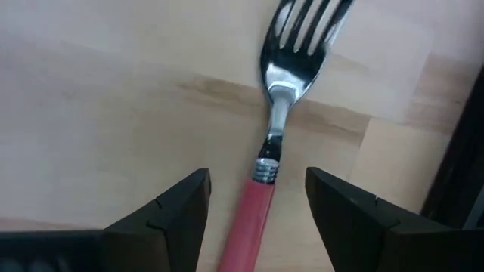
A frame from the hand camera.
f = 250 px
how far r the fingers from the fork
1.9 inches

